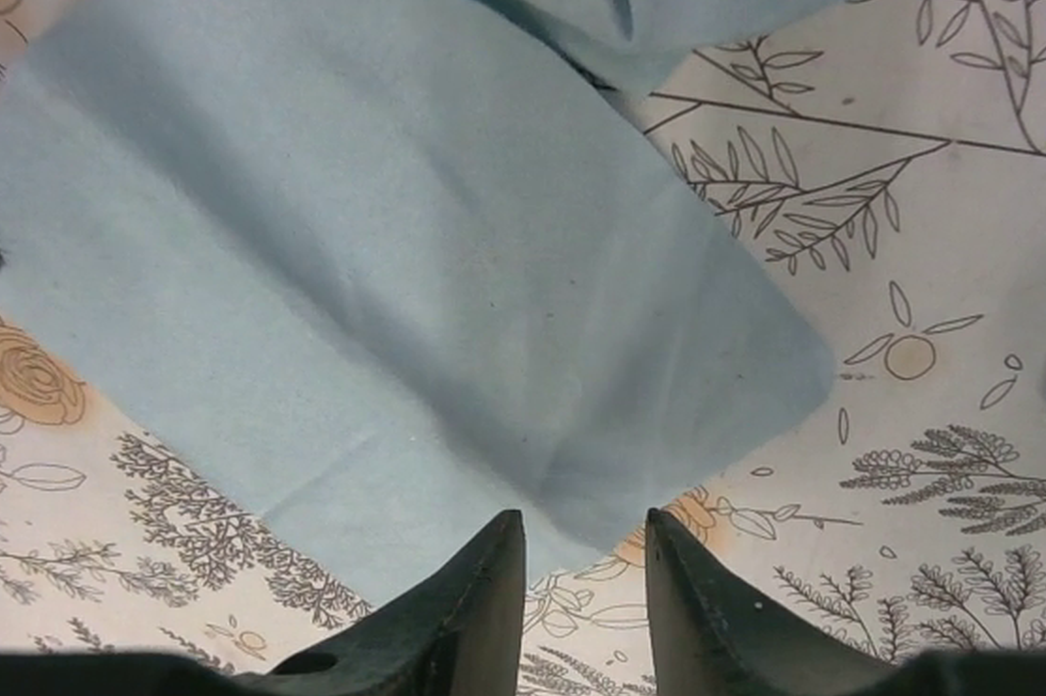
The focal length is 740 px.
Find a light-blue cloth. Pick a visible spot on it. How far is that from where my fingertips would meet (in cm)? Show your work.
Where the fingertips would meet: at (580, 531), depth ~ 14.9 cm
Light-blue cloth: at (328, 221), depth ~ 13.8 cm
Ahead = object depth - fingertip depth = 13.8 - 14.9 = -1.1 cm
Right of the fingertips ~ -4.7 cm
Down from the fingertips ~ -5.9 cm
Distance = sqrt(ahead**2 + right**2 + down**2) = sqrt((-1.1)**2 + (-4.7)**2 + (-5.9)**2) = 7.6 cm
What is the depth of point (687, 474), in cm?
15.9
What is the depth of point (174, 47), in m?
0.124
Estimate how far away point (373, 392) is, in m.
0.158
